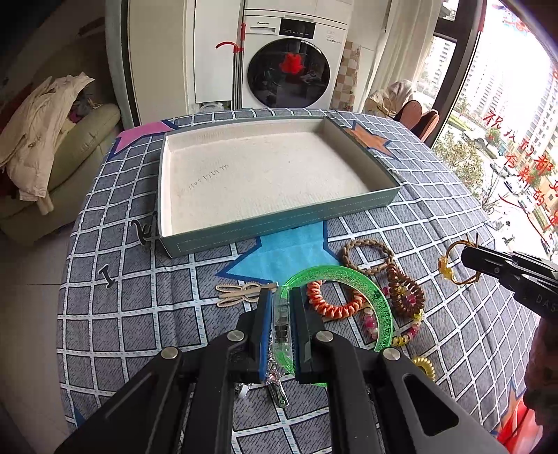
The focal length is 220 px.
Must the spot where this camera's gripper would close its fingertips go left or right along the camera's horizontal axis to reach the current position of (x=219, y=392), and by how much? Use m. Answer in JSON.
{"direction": "left", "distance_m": 0.017}

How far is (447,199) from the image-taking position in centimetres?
32.1

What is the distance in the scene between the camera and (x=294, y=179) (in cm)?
27.8

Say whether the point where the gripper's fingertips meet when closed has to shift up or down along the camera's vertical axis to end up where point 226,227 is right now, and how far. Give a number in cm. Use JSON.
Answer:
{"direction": "up", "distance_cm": 4.5}

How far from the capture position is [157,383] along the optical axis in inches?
1.81

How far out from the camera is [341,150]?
0.342 metres

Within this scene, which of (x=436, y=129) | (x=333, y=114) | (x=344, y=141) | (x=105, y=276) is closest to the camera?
(x=105, y=276)

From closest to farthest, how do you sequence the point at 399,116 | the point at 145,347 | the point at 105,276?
the point at 145,347 < the point at 105,276 < the point at 399,116

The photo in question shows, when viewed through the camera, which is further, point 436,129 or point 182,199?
point 436,129

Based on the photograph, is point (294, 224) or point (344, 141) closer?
point (294, 224)

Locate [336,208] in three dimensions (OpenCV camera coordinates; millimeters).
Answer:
(61, -34, 231)

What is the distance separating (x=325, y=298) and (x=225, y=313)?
9.1 cm

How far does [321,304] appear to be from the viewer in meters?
0.177

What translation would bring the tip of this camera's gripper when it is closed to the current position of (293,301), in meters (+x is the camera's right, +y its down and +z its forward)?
(0.006, -0.004, -0.026)

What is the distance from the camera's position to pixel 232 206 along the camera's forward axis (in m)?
0.237

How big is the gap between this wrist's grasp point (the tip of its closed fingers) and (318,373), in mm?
71

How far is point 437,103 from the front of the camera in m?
0.798

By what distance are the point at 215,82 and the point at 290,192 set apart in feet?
3.881

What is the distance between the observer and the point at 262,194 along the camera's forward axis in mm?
254

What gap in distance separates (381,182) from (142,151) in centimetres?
40.0

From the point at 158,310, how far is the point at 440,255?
34.0cm

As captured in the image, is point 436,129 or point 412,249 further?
point 436,129

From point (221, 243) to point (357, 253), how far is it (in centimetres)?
14.4

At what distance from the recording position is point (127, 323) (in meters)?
0.151

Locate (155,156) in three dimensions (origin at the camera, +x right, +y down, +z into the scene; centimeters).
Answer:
(-20.7, -13.5, 29.1)

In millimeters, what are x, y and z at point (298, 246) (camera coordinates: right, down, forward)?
(17, 7, 220)

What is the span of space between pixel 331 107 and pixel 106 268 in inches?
60.35
